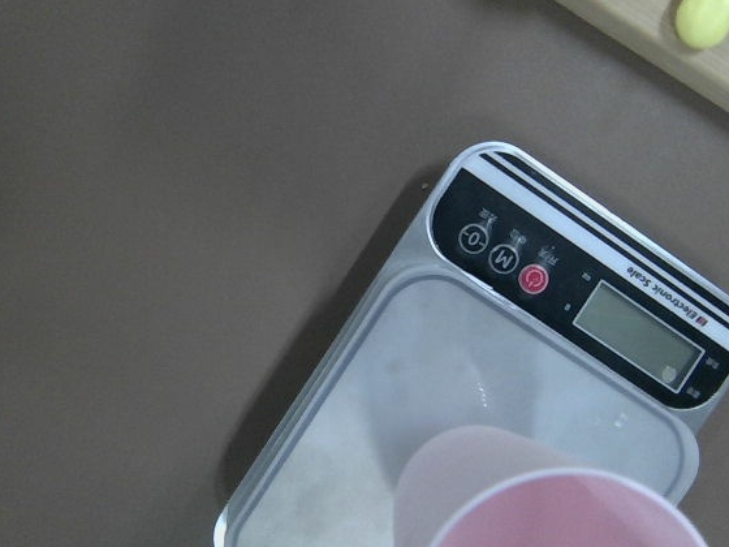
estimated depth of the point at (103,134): 24.5 cm.
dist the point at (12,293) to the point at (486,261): 19.4 cm.
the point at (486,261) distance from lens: 23.9 cm.
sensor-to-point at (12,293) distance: 24.8 cm.
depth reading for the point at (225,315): 25.5 cm.
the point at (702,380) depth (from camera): 25.0 cm.
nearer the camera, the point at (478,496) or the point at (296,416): The point at (478,496).
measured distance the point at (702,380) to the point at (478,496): 13.5 cm.
